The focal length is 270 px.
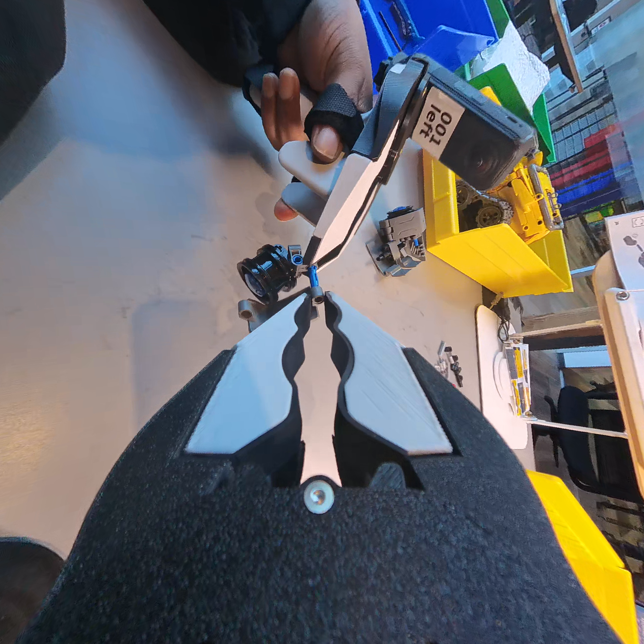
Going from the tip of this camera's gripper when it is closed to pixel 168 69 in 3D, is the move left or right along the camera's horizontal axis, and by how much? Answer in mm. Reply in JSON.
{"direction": "left", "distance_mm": 114}

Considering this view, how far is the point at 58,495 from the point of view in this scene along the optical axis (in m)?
0.131

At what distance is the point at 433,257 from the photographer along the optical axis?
398 millimetres

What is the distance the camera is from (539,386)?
2538mm

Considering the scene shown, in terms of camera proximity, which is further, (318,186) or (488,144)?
(488,144)

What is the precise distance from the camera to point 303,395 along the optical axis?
22.3 centimetres

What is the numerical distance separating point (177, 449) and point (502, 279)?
0.520m

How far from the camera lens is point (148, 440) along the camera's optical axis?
6.5cm

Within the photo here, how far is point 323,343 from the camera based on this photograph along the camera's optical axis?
0.808 feet

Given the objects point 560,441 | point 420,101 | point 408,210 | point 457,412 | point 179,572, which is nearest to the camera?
point 179,572

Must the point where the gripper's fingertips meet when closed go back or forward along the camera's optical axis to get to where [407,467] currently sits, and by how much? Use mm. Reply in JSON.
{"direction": "back", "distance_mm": 91}

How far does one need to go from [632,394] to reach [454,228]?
0.278 meters

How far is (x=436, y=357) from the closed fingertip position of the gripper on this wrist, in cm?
26.1

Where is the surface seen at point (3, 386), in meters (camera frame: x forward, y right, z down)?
(0.127, -0.149, 0.030)

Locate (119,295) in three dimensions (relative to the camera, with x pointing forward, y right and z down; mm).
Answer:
(160, -120, -16)

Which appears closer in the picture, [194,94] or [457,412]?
[457,412]

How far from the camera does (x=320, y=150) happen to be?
15.4 cm

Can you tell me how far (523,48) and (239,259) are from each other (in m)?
0.747

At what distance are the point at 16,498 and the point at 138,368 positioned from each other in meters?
0.071

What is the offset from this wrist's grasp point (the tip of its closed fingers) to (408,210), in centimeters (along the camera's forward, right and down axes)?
(14.8, 9.6, -11.0)

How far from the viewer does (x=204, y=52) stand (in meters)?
0.213

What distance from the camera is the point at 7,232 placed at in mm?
136

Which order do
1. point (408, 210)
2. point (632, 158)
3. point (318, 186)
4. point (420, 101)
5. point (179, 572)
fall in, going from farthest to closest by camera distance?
1. point (632, 158)
2. point (408, 210)
3. point (420, 101)
4. point (318, 186)
5. point (179, 572)

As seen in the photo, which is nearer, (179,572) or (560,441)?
(179,572)

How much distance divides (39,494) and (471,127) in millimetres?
327

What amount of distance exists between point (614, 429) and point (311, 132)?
2.469 m

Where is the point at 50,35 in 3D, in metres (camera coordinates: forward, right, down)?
(0.136, -0.137, -0.145)
